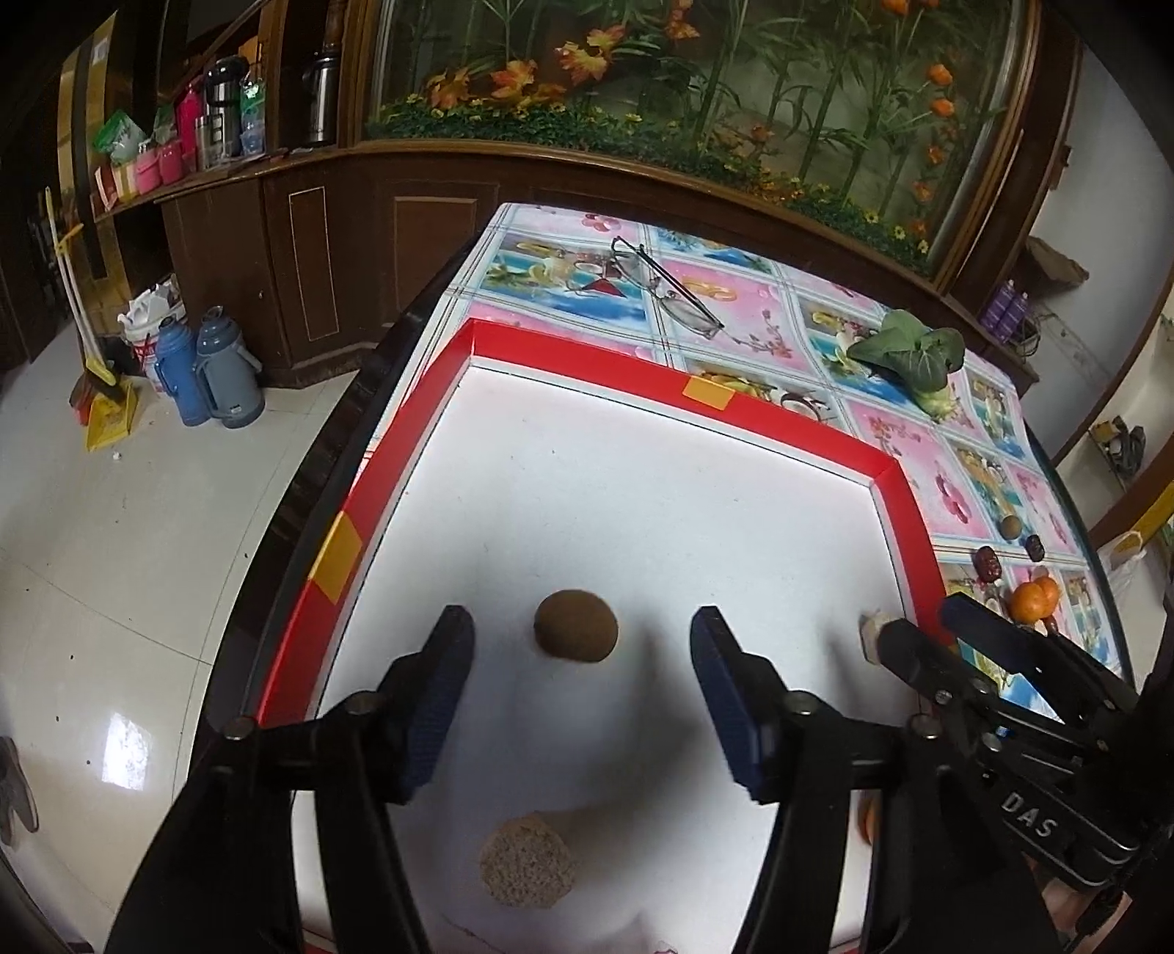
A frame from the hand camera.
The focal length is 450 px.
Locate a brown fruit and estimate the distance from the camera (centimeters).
577,626, 14.0 cm
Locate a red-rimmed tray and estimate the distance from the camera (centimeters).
662,376, 20.5 cm
